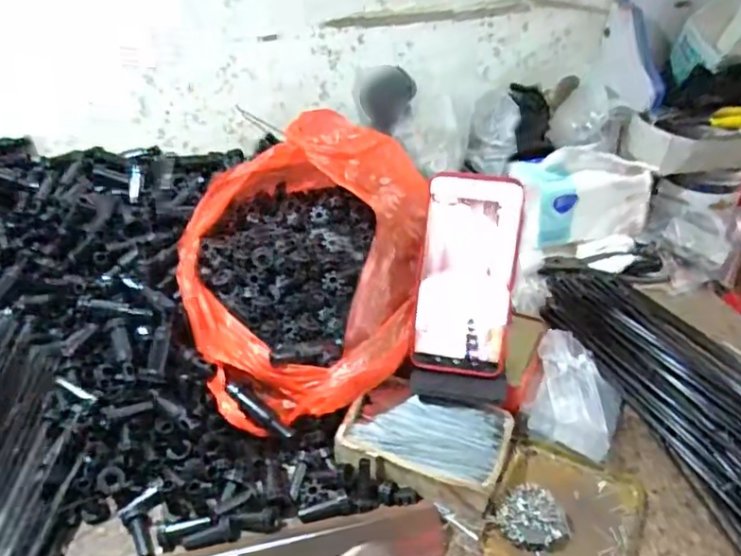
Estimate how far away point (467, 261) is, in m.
0.50
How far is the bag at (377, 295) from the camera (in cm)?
54.7
